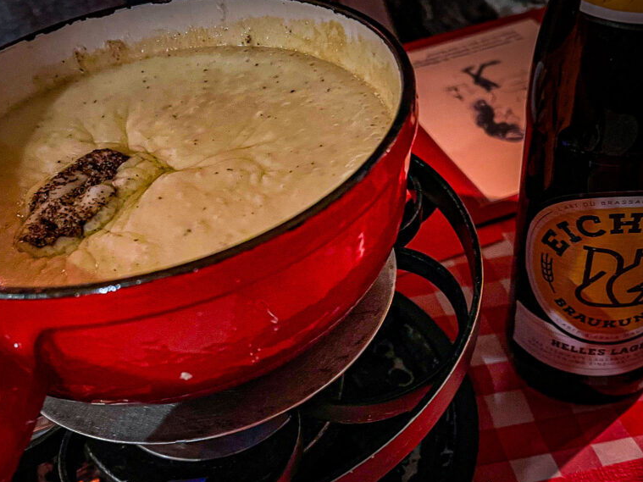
> What's the distance from my viewpoint to the circular metal stand located at column 241, row 396? In cm, please.
33
